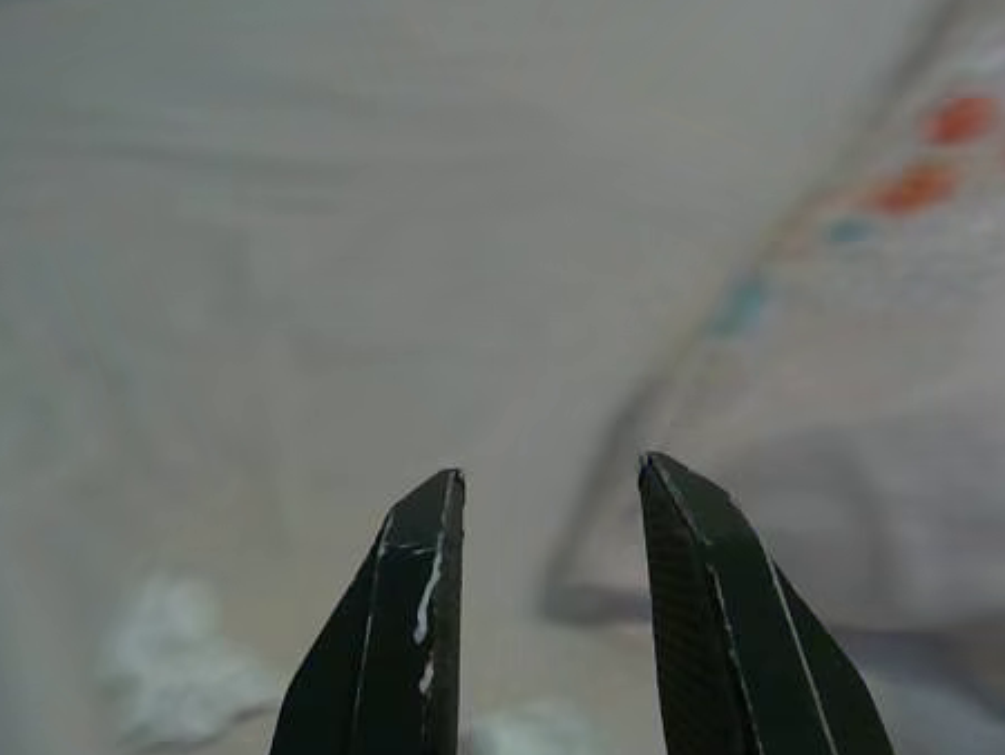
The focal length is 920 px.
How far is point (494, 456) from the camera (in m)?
0.43
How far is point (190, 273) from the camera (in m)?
0.55
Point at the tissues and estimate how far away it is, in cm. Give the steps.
Pixel: (173, 662)
Opposite edges: (116, 720), (224, 634)
Span in pixels = √((224 - 116)² + (720 - 634)²) = 138 px
Physical span ≈ 5.1 cm
Depth = focal length × physical span / span in pixels = 920 × 5.1 / 138 = 34.0 cm
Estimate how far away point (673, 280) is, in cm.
49.4
